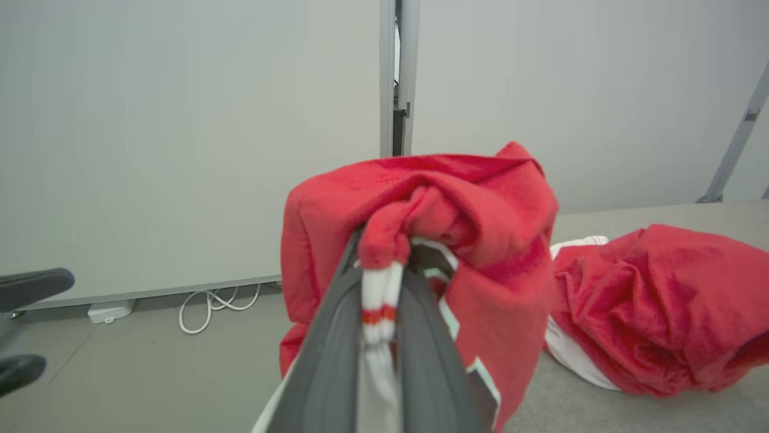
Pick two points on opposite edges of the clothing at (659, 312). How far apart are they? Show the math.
True span ≈ 12.1 cm
Edge pixels: (659, 225), (659, 396)
Span in the image = 396 - 225 = 171 px
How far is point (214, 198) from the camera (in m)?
0.667
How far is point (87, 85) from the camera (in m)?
0.520
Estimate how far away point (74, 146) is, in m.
0.559
